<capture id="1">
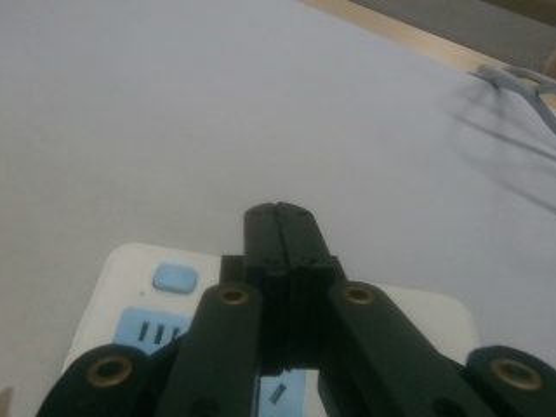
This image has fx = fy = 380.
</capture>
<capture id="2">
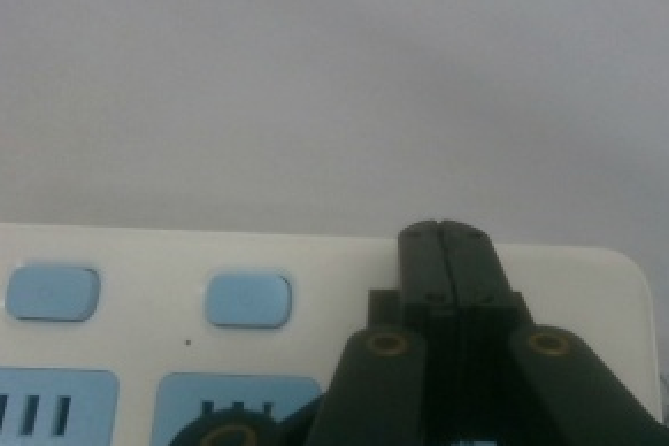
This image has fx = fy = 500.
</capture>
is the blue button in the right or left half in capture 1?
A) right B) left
B) left
